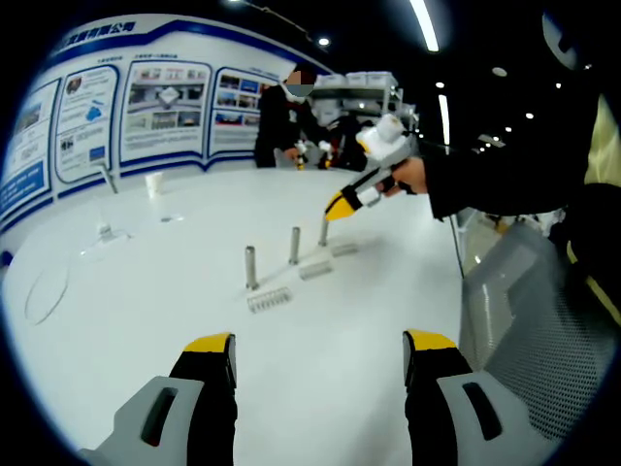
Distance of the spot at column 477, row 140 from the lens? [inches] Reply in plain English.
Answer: Around 140.9 inches.
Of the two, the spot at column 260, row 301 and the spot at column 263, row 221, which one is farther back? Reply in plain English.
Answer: That would be the spot at column 263, row 221.
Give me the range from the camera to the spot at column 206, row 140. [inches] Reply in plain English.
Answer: 71.9 inches, roughly.
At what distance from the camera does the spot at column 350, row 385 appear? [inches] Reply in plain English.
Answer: 5.7 inches.
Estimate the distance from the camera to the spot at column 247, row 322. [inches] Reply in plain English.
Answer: Looks like 7.8 inches.
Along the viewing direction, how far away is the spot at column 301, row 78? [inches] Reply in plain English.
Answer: The camera is 43.6 inches from the spot at column 301, row 78.
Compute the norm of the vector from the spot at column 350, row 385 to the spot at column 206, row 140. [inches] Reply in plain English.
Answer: Roughly 94.2 inches.
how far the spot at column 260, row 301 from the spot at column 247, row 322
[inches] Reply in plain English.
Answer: Just about 1.4 inches.
